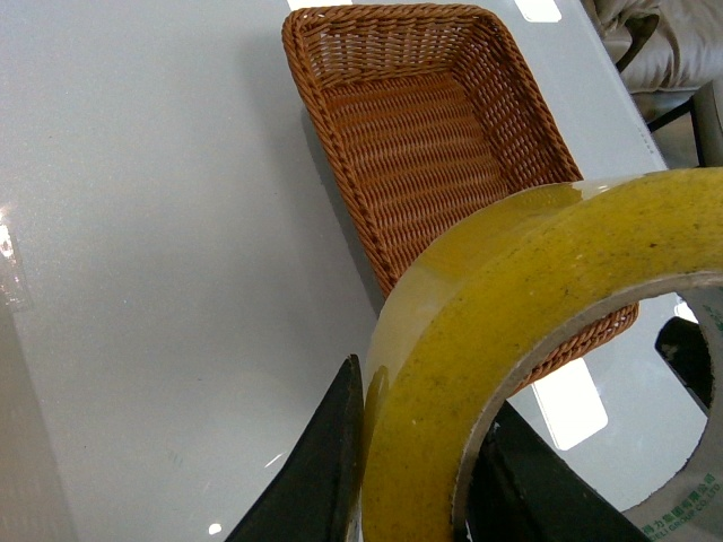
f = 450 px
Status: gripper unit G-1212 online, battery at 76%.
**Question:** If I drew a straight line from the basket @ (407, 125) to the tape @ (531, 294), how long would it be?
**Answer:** 392 mm

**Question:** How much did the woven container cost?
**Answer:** The photo doesn't show what it cost, so I can't tell.

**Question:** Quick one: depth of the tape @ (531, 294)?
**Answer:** 67 mm

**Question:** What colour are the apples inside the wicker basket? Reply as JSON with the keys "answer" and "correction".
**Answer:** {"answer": null, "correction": "There are no apples in the basket; the part of it in view is empty."}

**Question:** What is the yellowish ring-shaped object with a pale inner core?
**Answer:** A roll of tape

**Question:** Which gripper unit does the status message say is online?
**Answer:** G-1212

